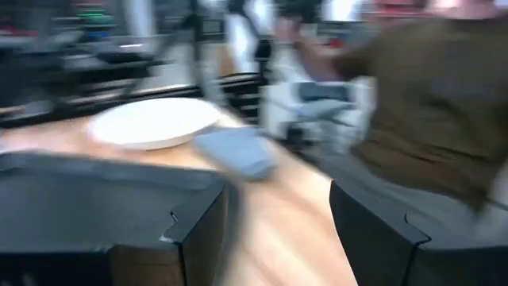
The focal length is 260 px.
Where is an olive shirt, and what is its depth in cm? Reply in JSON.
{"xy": [432, 147], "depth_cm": 62.8}
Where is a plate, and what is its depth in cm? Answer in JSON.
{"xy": [152, 124], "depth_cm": 59.8}
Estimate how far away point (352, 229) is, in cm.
8.7
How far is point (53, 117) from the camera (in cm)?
62.0
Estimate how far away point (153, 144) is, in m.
0.479
